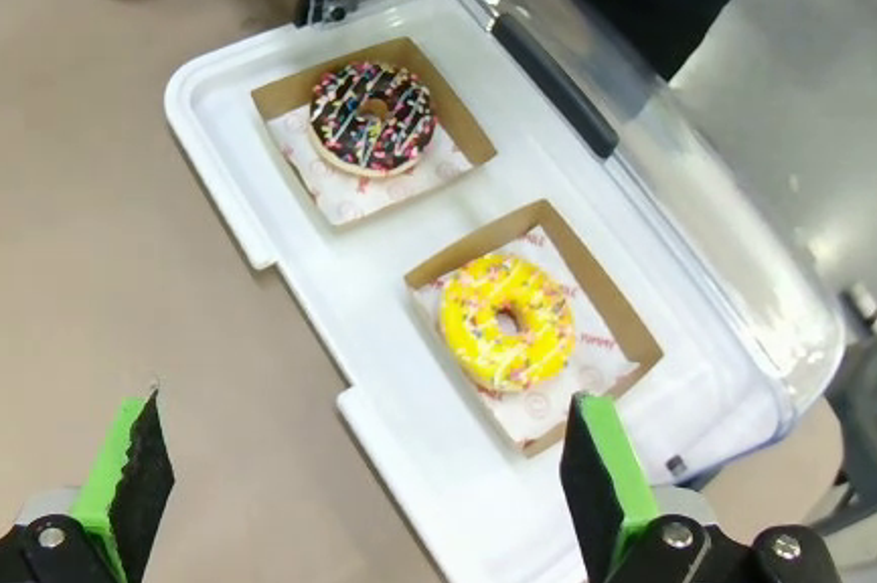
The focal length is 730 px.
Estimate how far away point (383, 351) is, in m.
0.470
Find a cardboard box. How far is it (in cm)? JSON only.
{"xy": [543, 401], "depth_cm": 45.5}
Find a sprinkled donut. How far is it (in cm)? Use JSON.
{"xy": [373, 122], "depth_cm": 52.6}
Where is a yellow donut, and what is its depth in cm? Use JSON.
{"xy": [495, 286], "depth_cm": 46.7}
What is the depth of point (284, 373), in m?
0.463
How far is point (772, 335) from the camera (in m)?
0.325
